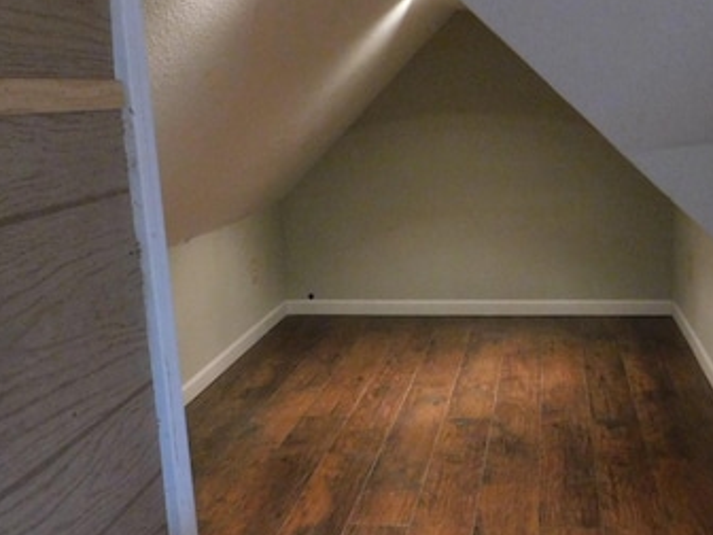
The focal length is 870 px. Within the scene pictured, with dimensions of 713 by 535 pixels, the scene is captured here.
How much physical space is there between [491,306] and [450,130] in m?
0.99

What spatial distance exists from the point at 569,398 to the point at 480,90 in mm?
1841

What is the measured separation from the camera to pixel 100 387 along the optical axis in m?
0.77

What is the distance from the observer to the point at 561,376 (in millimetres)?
3758

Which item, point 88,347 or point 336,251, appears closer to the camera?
point 88,347

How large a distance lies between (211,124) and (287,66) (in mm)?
305

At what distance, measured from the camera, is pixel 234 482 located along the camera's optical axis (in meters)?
2.99

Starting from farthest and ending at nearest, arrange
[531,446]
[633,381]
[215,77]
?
[633,381], [531,446], [215,77]

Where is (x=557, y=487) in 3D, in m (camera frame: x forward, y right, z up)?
(2.76, 0.65, -0.71)

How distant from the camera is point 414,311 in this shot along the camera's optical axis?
488 centimetres

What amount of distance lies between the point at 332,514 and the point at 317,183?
2.45 meters

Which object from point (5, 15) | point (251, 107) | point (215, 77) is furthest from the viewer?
point (251, 107)

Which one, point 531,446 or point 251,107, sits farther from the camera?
point 531,446

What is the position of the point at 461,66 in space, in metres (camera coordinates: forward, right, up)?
(4.58, 0.56, 1.06)

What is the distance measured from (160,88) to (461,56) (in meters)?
2.93

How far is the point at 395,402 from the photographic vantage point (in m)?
3.60

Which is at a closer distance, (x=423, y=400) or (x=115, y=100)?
(x=115, y=100)

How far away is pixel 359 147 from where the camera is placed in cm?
475

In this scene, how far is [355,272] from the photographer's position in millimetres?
4895

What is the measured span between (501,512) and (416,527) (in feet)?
0.88

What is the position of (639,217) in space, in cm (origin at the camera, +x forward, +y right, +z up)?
(451, 152, 27)

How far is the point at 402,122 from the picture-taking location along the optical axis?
4674 millimetres

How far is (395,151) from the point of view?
4.72 m
